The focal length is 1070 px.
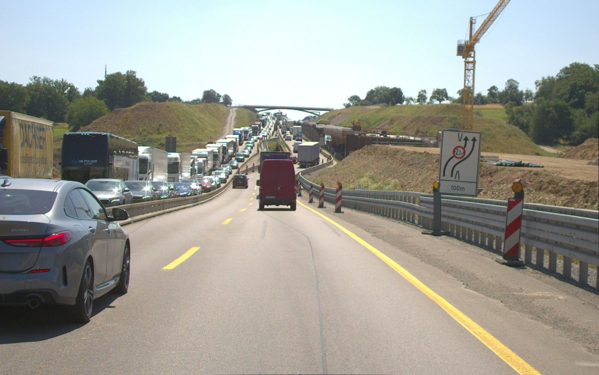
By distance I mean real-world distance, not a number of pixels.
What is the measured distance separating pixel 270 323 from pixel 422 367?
2.81 m

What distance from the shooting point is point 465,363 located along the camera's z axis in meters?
8.75

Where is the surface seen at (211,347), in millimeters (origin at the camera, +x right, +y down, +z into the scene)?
(-739, 1400, 9246)

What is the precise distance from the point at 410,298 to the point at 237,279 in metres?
3.01

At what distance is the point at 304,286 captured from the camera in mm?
14401

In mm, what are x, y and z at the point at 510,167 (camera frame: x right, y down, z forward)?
(12959, -974, 65054)

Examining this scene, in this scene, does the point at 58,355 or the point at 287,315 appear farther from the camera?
the point at 287,315

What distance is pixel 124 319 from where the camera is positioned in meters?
11.0

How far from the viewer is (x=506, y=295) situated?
45.4ft

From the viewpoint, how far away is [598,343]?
9.98 metres

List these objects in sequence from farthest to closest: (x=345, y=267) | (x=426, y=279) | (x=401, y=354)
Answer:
(x=345, y=267) > (x=426, y=279) > (x=401, y=354)

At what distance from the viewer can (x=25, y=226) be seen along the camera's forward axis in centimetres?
912

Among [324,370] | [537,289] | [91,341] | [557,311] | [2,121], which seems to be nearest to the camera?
[324,370]

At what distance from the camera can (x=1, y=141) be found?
111ft

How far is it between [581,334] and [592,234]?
4961mm

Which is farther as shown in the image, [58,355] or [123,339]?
[123,339]

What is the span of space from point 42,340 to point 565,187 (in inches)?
1620

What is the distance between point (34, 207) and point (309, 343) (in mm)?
2766

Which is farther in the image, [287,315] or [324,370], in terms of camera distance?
[287,315]

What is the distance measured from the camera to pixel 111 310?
11.4m

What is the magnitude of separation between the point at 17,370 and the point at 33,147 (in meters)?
29.7

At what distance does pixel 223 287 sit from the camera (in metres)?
14.2

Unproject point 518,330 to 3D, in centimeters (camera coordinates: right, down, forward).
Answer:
(221, 145, 1066)
